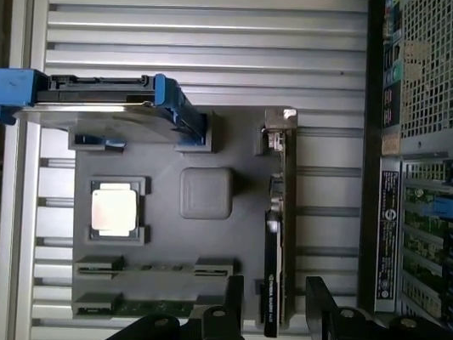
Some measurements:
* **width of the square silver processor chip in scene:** 4.1 centimeters
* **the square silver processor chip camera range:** 30.9 centimeters
